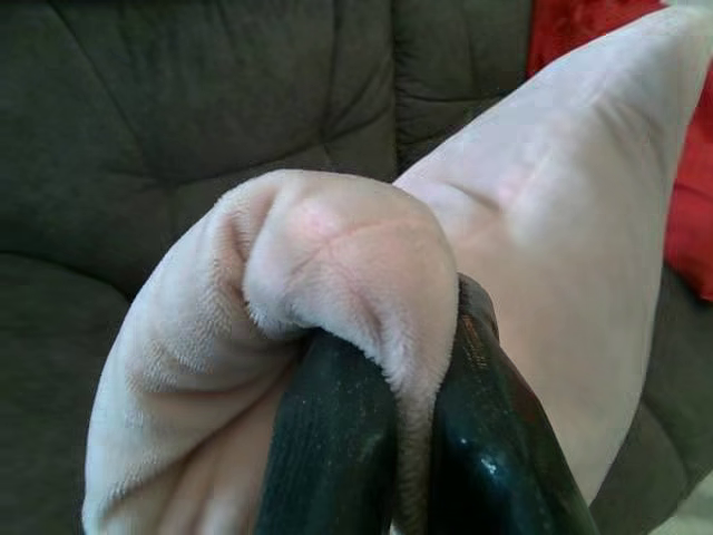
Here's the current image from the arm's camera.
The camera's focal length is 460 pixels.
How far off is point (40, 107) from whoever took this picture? 43.0 cm.
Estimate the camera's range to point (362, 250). 6.3 cm.
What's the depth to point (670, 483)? 50.2 cm.
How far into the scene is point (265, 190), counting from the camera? 7.6 cm.
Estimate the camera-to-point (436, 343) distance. 6.1 cm.
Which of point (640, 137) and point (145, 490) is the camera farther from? Point (640, 137).
